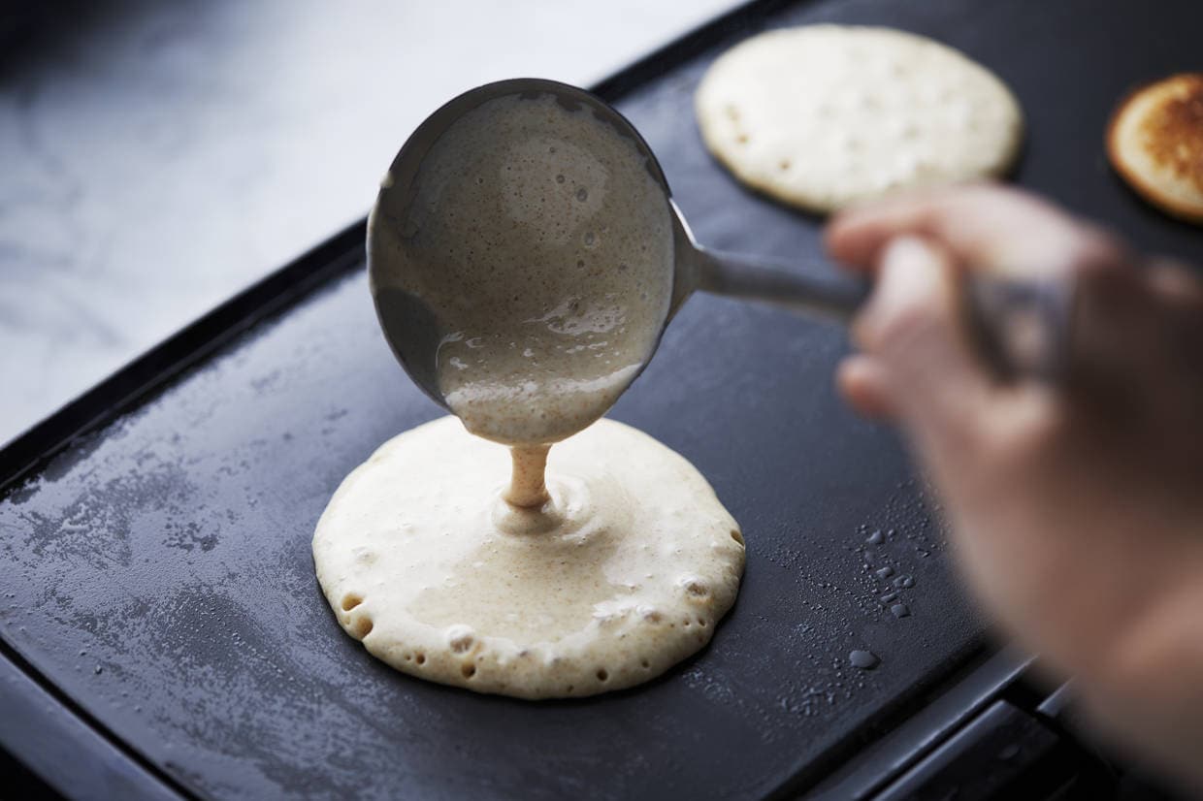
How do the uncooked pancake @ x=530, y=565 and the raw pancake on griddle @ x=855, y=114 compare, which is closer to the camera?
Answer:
The uncooked pancake
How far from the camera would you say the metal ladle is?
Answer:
52.4 cm
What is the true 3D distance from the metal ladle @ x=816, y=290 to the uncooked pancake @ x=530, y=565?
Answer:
16.8 cm
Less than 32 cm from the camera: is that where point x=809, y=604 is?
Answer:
No
